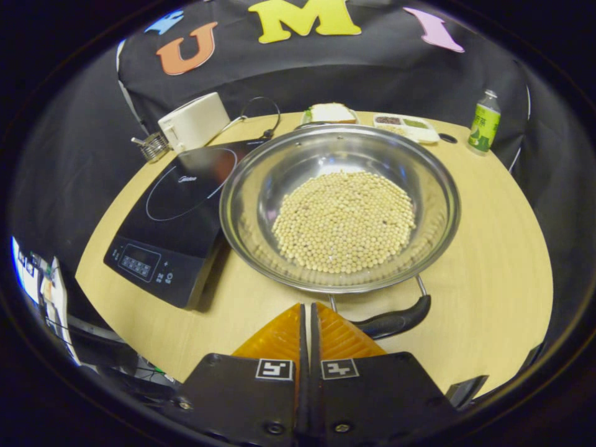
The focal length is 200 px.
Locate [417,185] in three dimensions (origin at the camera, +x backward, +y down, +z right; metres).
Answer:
(-0.226, -0.057, 0.157)

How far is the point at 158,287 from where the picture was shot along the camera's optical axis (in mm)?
181

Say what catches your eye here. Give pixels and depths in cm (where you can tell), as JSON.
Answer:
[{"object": "light wooden bench", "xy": [495, 249]}, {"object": "flat black induction cooktop", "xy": [172, 216], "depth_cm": 25.3}]

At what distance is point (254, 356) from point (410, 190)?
0.873 ft

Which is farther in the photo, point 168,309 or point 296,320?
point 168,309

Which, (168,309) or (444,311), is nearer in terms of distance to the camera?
(444,311)

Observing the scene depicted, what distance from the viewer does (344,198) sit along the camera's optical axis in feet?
0.844

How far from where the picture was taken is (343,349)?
3.21 inches

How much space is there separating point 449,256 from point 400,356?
0.204m

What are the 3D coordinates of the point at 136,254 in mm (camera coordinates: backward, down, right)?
(-218, 49, -238)

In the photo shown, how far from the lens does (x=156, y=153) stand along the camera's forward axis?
0.525 meters

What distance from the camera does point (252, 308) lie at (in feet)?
0.685

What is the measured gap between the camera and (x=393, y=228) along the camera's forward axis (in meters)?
0.220

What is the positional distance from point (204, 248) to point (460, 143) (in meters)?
0.615

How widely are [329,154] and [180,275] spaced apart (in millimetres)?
277

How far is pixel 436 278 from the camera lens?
18.7 cm

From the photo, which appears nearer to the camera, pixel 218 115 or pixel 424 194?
pixel 424 194

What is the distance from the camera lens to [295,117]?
1.827 feet
